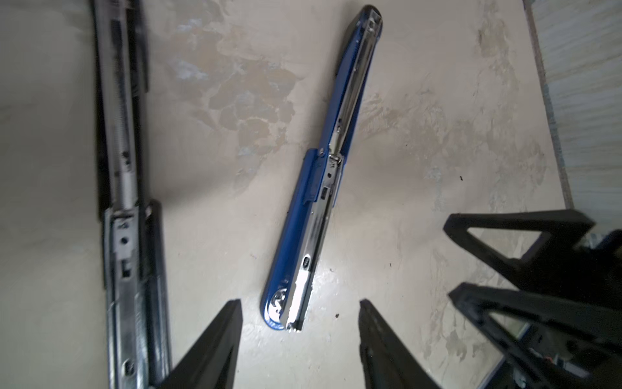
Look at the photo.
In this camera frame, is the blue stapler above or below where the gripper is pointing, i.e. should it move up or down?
Up.
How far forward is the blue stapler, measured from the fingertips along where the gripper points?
10.8 cm.
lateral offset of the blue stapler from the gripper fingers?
Right: 2.3 cm.
